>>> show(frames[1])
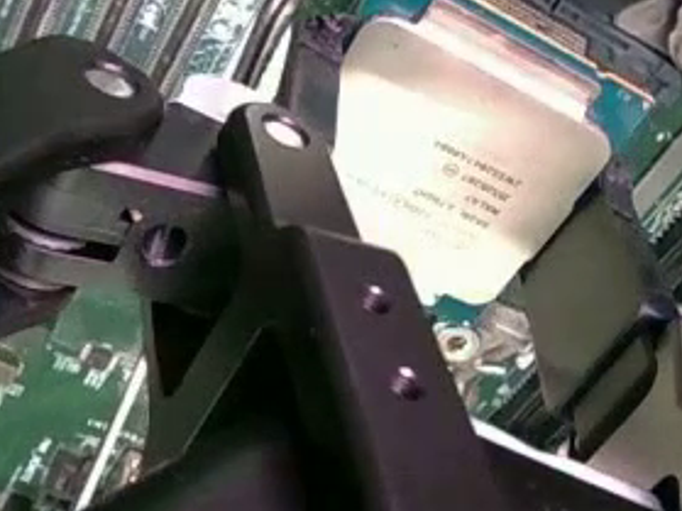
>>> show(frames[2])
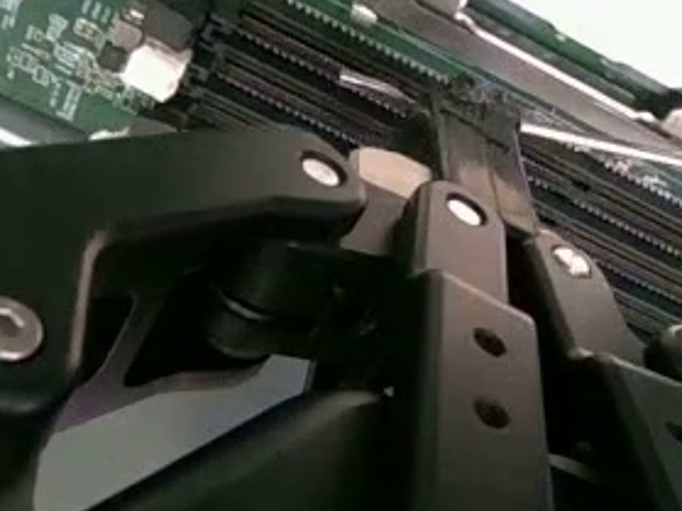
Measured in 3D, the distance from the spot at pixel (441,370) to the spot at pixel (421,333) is 6 mm.
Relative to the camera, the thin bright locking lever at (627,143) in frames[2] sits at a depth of 169 mm.
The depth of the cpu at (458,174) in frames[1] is 146 mm.
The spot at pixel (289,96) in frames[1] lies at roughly 125 mm from the camera.
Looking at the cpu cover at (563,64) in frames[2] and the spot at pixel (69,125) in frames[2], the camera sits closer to the cpu cover at (563,64) in frames[2].
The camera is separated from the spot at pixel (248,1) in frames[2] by 156 mm.
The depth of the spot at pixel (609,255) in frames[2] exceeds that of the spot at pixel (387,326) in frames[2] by 82 mm.
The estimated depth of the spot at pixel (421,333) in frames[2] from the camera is 91 mm.
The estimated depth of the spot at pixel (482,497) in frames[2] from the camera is 74 mm.
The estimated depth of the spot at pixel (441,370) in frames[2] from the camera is 86 mm.
